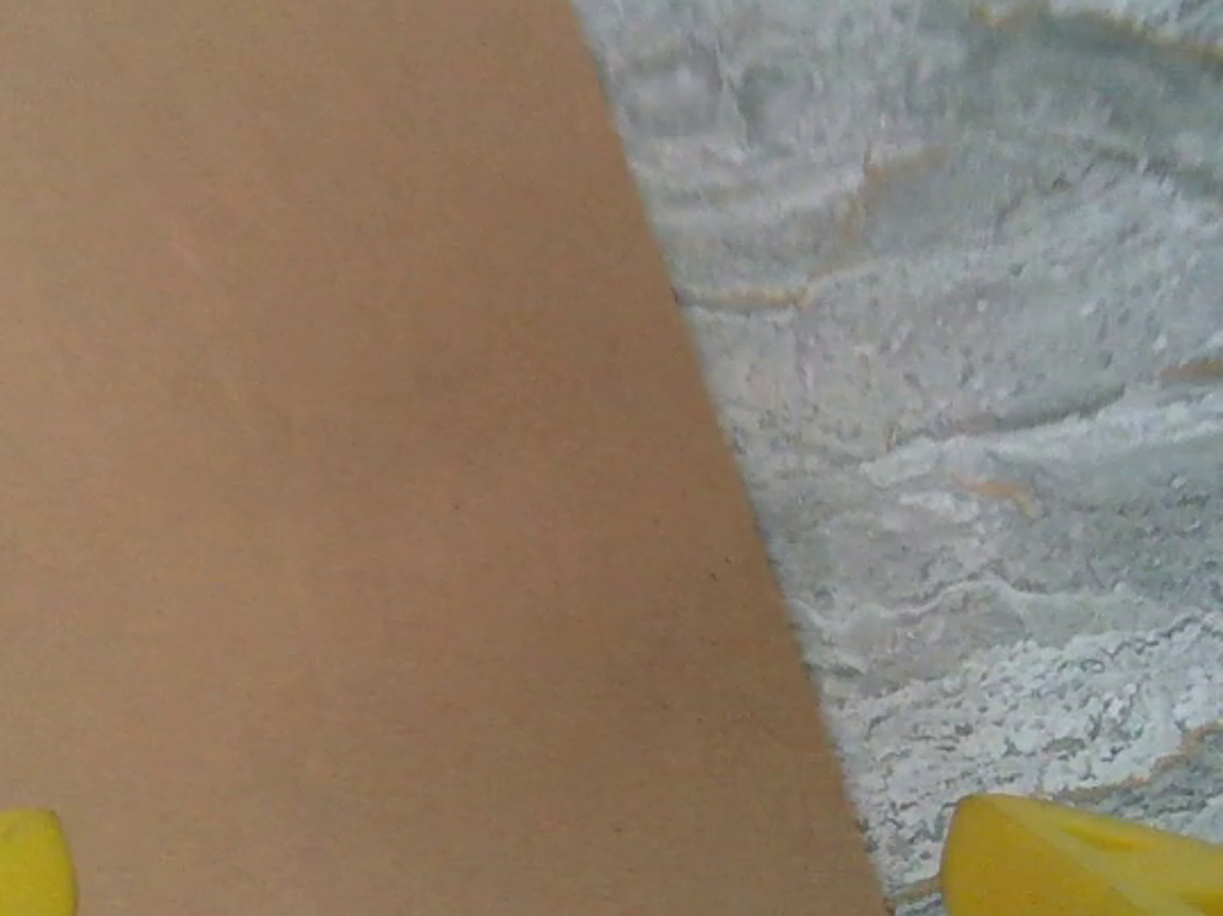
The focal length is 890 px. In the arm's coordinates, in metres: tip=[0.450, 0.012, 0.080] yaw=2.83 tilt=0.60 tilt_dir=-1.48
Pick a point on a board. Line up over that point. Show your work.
Board: pixel (267, 464)
Spot straight below the gripper: (594, 754)
Error right in the picture ≈ -0.060 m
Error up in the picture ≈ 0.052 m
Picture right, in the arm's axes = (cos(yaw), sin(yaw)) = (cos(2.83), sin(2.83)) = (-0.952, 0.307)
Picture up, in the arm's axes = (-sin(yaw), cos(yaw)) = (-0.307, -0.952)
Move = error right · picture right + error up · picture up = -0.060 · (-0.952, 0.307) + 0.052 · (-0.307, -0.952) = (0.041, -0.068) m
New position = tip + move = (0.450, 0.012) + (0.041, -0.068) = (0.491, -0.056) m
Length of the move = √(0.041² + (-0.068)²) = 0.079 m
Lined up before the move (within 0.02 m)? 0.079 ≥ 0.02, so no
